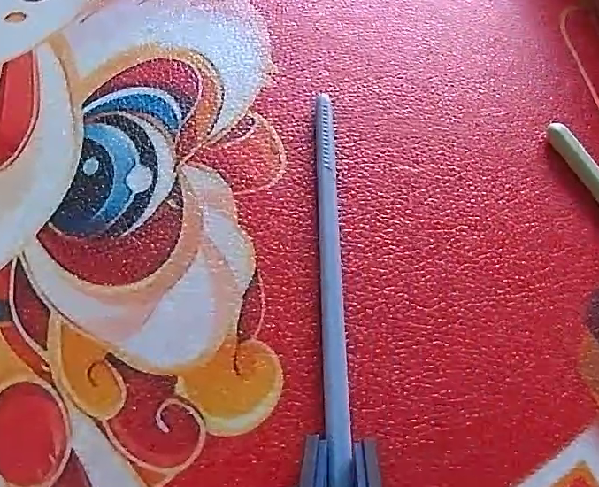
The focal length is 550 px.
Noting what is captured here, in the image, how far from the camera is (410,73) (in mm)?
180

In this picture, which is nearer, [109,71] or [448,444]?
[448,444]

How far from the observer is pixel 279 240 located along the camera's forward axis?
14.7 centimetres

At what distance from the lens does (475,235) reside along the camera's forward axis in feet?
0.51

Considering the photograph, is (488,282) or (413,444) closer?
(413,444)

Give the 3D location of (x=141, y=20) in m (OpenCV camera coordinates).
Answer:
(-0.056, -0.080, 0.176)

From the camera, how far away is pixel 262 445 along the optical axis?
12.4 cm

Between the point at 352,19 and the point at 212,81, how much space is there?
5.9 cm

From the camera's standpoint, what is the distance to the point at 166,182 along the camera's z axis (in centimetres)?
15.0

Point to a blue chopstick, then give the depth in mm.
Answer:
(332,254), 145 mm

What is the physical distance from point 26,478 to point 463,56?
19.4cm

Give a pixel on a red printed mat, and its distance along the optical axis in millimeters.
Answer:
(426, 34), 190 millimeters

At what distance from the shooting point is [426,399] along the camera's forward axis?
13.3 centimetres

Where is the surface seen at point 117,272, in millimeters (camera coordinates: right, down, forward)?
(-48, 7, 138)

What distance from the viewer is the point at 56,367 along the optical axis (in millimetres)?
125

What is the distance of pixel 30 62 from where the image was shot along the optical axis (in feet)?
0.54

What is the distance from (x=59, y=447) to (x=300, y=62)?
0.14 metres

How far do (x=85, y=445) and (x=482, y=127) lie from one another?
15.4 cm
